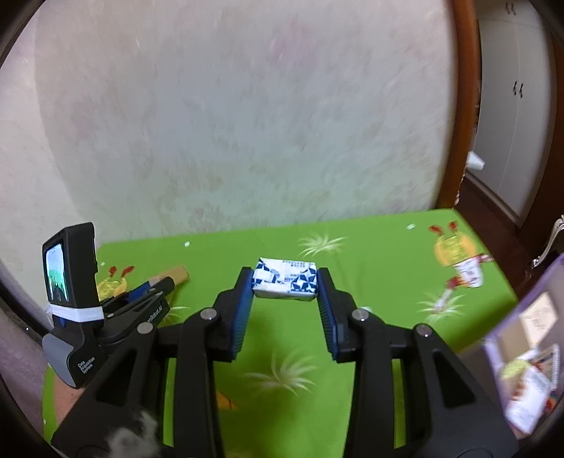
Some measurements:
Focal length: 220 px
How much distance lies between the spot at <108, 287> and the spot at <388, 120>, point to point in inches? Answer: 21.4 inches
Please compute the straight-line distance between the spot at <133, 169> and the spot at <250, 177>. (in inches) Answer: 8.0 inches
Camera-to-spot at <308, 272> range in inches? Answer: 4.7 inches
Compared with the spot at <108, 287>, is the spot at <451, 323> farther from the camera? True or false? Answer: false
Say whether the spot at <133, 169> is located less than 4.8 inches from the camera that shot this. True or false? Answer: false
